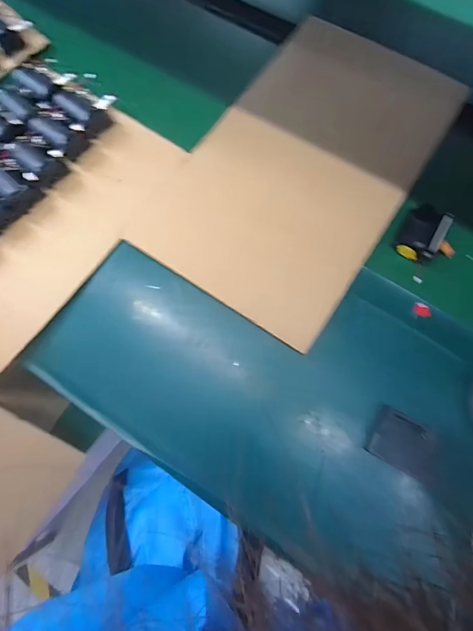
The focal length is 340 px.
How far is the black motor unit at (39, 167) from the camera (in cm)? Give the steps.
Opposite edges: (12, 144), (62, 178)
Real span ≈ 8.6 cm
Span in the image = √((62 - 12)² + (178 - 144)²) = 60 px
Distance = focal length · real span / span in the image = 340 · 8.6 / 60 = 48.7 cm
